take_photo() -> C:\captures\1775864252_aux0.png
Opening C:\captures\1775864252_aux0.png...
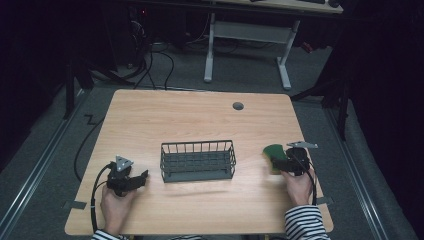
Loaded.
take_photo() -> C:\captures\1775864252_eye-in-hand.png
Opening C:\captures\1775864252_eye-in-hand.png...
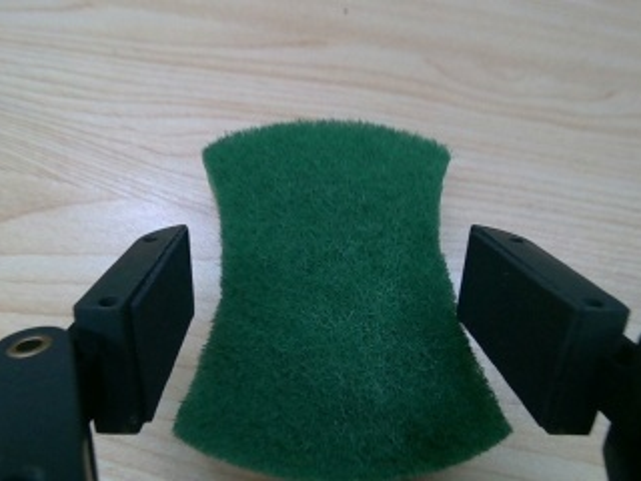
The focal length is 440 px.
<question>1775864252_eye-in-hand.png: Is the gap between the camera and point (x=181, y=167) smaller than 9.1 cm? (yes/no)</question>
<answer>no</answer>
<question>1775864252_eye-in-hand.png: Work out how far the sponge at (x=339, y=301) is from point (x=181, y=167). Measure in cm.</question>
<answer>9.7 cm</answer>
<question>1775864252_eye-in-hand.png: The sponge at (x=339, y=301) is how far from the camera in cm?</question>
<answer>9.2 cm</answer>
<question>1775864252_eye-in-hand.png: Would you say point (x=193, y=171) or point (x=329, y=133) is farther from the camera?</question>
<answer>point (x=193, y=171)</answer>
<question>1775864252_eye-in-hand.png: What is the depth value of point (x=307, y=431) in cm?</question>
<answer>8.2 cm</answer>
